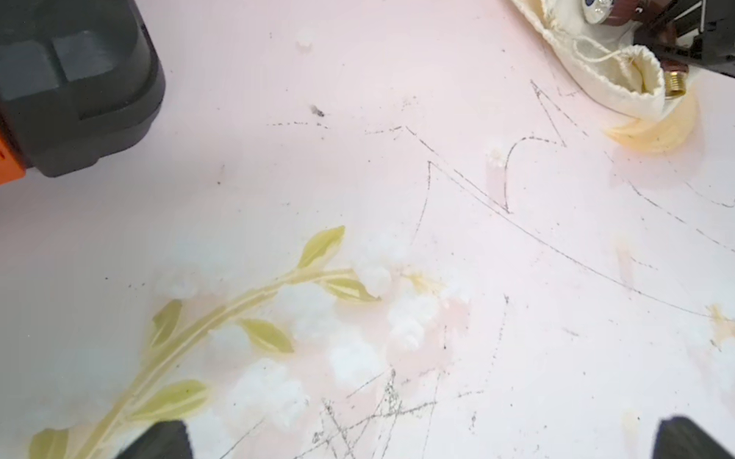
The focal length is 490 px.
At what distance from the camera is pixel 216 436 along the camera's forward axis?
0.743 feet

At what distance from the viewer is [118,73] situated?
192mm

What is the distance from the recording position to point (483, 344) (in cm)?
26.9

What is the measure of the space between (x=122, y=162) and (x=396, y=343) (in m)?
0.155

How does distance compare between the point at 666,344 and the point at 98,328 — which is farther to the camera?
the point at 666,344

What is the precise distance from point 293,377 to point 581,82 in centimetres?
27.3

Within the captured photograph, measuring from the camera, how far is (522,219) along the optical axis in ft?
0.982

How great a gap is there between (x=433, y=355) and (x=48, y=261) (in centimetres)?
17.8

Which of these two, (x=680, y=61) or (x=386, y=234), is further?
(x=680, y=61)

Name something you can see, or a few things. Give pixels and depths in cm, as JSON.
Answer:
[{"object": "pink mat", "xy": [413, 195], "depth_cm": 28.3}]

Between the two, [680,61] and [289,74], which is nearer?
[289,74]

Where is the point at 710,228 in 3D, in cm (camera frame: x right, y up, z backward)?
(25.5, 0.1, -34.3)

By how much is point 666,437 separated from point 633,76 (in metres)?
0.315

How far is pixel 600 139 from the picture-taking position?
338 mm

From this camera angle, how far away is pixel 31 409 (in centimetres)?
21.4

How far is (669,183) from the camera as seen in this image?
13.55 inches

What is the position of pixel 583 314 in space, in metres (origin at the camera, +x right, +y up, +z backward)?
(0.131, -0.047, -0.292)

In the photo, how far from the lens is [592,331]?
0.950 ft
